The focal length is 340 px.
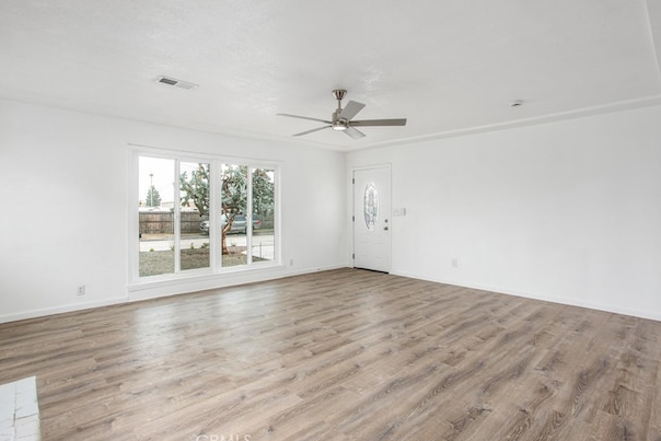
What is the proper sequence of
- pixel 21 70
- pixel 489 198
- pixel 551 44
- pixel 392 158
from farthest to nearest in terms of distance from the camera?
pixel 392 158 > pixel 489 198 > pixel 21 70 > pixel 551 44

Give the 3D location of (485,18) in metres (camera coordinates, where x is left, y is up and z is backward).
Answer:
(-1.06, 1.38, -2.32)

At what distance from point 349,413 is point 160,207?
433 cm

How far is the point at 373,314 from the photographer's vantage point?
172 inches

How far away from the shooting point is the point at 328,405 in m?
2.38

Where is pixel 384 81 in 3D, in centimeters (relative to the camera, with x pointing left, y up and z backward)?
(-55, 140, -343)

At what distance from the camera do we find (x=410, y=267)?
669cm

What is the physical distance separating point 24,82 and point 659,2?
17.6 ft

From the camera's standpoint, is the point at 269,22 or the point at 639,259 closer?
the point at 269,22

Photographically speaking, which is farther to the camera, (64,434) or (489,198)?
(489,198)

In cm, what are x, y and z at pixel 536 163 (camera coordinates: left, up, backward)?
(-308, 85, -508)

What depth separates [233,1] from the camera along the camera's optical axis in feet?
6.92

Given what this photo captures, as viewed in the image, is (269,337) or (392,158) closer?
(269,337)

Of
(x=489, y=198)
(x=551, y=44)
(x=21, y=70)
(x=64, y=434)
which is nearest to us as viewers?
(x=64, y=434)

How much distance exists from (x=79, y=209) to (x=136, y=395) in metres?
3.12

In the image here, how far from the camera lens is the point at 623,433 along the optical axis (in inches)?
82.5

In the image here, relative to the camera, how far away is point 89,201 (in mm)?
4592

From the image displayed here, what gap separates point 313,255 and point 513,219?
150 inches

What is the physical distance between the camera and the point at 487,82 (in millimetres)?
3490

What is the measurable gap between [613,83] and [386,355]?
359cm

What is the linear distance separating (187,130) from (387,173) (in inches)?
151

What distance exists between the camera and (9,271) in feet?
13.3

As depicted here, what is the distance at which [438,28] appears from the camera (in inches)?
96.4
